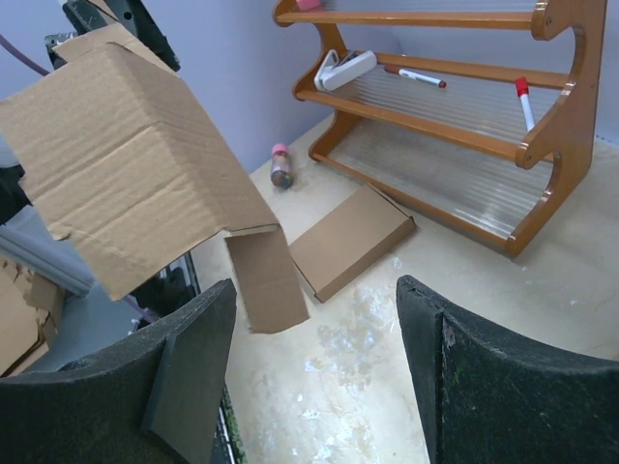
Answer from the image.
Measured from the camera, the spot at [505, 99] is 50 centimeters away.
Measured from the camera, the spot at [489, 390] is 7 centimeters away.
Measured from the camera, the spot at [346, 33] is 87 centimeters away.
Measured from the camera, the spot at [433, 48] is 80 centimeters away.
Measured from the camera, the spot at [177, 354] is 9 centimeters away.
